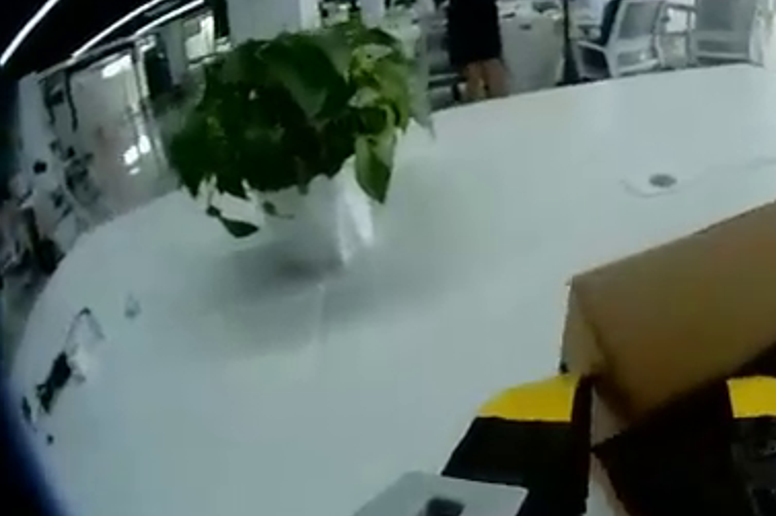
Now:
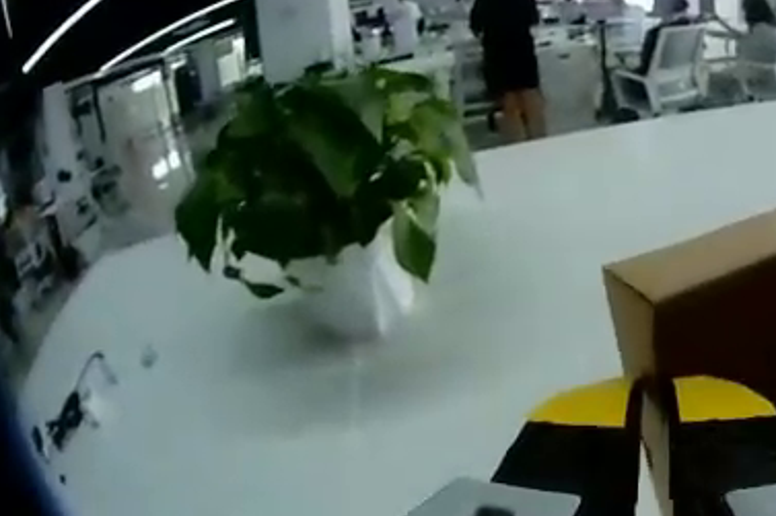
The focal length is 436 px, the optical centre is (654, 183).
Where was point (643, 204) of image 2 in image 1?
[584, 152]
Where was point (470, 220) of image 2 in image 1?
[426, 168]
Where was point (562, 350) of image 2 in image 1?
[501, 269]
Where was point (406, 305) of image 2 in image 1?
[366, 237]
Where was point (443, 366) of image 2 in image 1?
[397, 286]
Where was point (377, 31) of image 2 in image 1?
[344, 7]
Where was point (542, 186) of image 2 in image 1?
[494, 138]
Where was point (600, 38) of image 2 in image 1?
[563, 10]
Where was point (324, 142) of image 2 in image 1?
[301, 82]
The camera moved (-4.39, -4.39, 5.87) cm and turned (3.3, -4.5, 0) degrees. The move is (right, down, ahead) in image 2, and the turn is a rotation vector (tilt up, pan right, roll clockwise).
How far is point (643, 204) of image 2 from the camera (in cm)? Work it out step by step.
Match in image 1: (584, 152)
Lens distortion: small
Without the rotation = (584, 152) rotated by (-3.3, 4.5, 0) degrees = (619, 177)
Shift in y = 177 - 204 = -27 px
Pixels from centre = 177 - 183 = -6 px
Depth = (focal length * move down - pixels from centre * move ahead) / shift = (436 * (-4.39) - (-6) * 5.87) / (-27) = (-1914.04 - (-35.22)) / (-27) = -1878.82 / (-27) = 69.6 cm
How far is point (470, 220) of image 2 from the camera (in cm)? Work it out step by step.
Match in image 1: (426, 168)
Lens distortion: too large to triangulate
Depth ≈ 65.6 cm
